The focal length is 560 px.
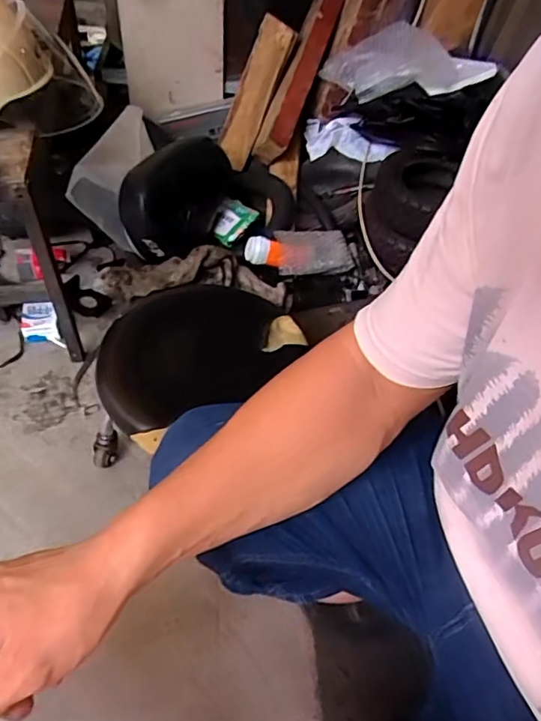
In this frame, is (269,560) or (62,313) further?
(62,313)

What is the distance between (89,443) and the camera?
93.1cm

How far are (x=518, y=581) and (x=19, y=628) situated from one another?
300 mm

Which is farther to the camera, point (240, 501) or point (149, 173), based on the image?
point (149, 173)

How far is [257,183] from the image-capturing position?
1322 mm

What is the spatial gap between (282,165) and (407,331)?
1.040 meters

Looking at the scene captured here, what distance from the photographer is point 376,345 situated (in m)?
0.401

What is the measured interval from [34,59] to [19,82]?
0.171ft

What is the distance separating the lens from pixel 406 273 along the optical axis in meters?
0.386

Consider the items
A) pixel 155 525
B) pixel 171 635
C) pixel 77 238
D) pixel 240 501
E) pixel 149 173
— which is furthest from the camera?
pixel 77 238

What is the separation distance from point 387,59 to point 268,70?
27.7cm

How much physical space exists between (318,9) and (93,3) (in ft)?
2.747

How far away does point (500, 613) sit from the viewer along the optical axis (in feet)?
1.276

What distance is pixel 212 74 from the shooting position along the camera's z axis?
55.27 inches

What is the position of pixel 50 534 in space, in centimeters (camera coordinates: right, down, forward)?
(-32.8, 26.0, 82.8)

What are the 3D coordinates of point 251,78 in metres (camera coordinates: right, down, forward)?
(-0.046, -0.679, 1.335)

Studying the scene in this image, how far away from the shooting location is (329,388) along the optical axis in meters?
0.417

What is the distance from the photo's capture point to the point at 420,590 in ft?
1.569

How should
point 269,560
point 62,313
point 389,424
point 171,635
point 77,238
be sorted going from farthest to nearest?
1. point 77,238
2. point 62,313
3. point 171,635
4. point 269,560
5. point 389,424

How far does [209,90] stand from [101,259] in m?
0.556

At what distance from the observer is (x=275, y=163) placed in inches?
52.14

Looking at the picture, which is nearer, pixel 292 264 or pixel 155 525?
pixel 155 525

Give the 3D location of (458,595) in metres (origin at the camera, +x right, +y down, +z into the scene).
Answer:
(0.154, 0.193, 0.455)
